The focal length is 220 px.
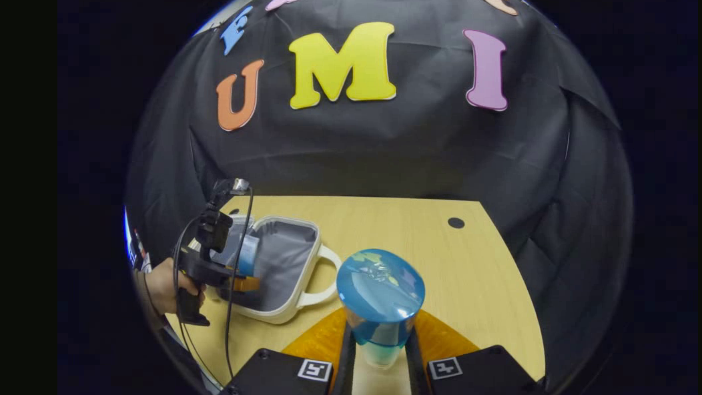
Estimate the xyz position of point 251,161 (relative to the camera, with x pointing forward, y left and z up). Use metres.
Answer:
(0.851, 0.451, 0.190)

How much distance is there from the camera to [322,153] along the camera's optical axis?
73.4cm

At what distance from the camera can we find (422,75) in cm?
51.4

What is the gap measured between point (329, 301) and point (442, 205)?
570 millimetres

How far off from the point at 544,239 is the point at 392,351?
1180 millimetres

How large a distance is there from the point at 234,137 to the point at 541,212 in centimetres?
153.2

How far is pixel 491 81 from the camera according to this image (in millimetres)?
457

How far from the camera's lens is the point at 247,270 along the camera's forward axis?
34.1cm

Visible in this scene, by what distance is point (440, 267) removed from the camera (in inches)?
18.06

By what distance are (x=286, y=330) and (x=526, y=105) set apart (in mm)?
1065

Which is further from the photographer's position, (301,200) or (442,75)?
(301,200)

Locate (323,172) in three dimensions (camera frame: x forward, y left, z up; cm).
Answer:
(78.0, 10.3, 10.7)

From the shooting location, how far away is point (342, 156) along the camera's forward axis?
2.372 feet

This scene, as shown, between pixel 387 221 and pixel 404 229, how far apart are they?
64 mm

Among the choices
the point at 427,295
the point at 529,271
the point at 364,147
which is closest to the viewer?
the point at 427,295

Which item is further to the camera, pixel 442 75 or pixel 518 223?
pixel 518 223

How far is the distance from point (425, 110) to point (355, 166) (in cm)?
32.5

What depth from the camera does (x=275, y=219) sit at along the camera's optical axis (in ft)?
1.977

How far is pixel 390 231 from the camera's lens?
0.610 meters

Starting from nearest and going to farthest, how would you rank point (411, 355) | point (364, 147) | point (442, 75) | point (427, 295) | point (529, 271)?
point (411, 355) → point (427, 295) → point (442, 75) → point (364, 147) → point (529, 271)

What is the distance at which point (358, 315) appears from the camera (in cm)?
6.6

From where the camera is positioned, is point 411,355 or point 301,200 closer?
point 411,355

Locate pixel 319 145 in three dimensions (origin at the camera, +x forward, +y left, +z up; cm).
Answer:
(72.3, 11.7, 20.9)
